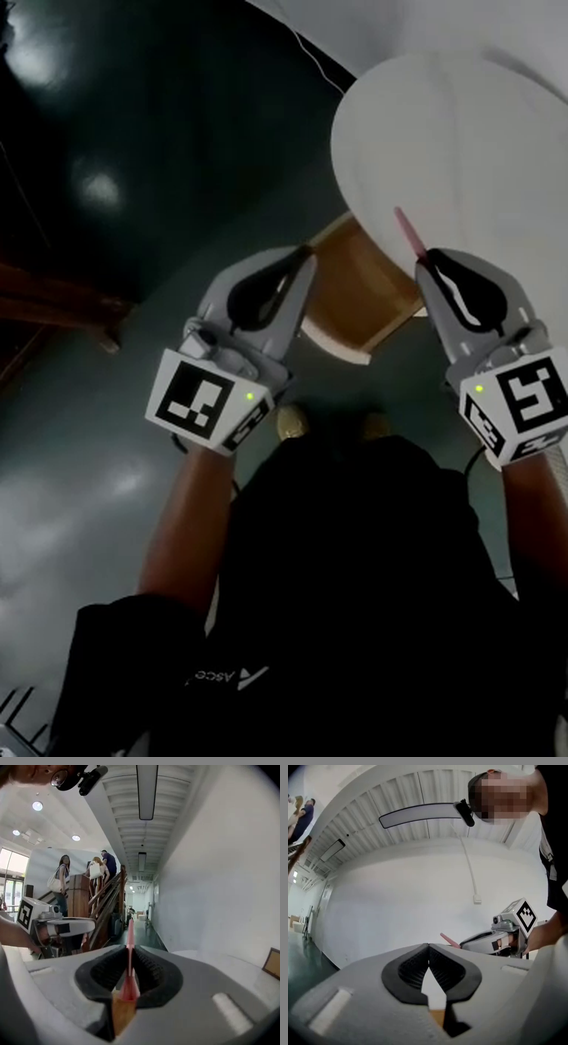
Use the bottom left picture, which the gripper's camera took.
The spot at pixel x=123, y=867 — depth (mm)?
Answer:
The depth is 3055 millimeters.
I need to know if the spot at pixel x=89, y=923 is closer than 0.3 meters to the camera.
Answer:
Yes.
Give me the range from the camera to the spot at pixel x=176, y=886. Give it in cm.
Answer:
Roughly 154 centimeters.
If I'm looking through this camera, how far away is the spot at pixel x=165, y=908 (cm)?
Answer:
Its depth is about 217 centimeters.
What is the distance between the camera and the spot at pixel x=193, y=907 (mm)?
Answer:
977 millimeters from the camera.
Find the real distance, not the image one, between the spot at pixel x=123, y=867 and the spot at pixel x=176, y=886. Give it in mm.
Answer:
Around 2310 millimeters, point to point.
